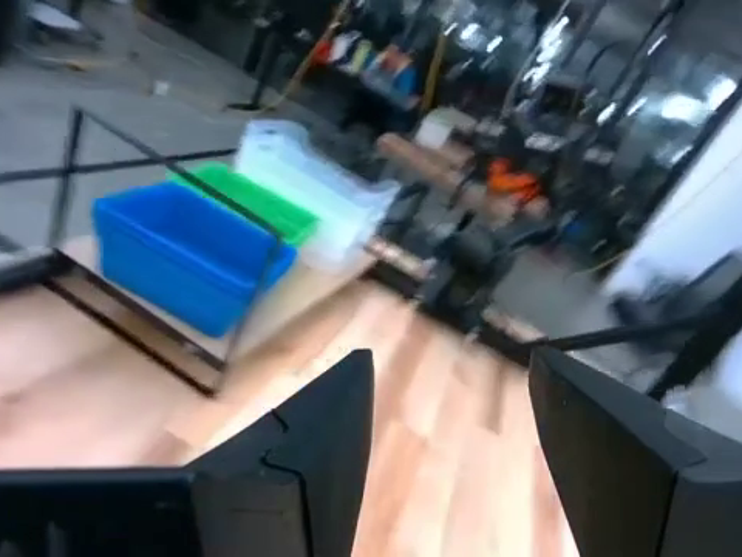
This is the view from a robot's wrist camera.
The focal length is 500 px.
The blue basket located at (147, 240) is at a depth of 41.6 cm.
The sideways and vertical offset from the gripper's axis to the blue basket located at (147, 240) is 22.7 cm to the left and 5.3 cm down.
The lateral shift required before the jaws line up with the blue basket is 22.7 cm to the left.
